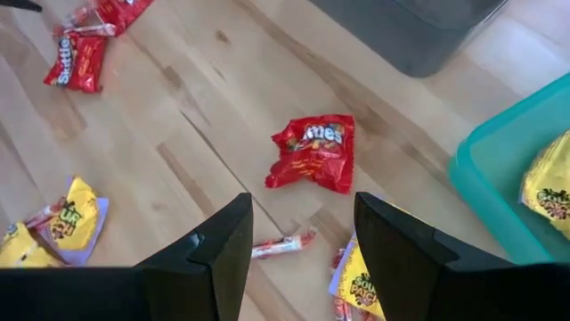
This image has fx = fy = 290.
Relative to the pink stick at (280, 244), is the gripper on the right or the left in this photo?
Right
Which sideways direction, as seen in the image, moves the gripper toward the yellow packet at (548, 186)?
Right
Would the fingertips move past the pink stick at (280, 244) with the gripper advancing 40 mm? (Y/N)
N
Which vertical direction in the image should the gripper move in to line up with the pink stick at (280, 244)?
Down
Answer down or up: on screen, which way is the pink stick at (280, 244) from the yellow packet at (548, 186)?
Down
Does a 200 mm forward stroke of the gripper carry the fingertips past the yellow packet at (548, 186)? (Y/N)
Y
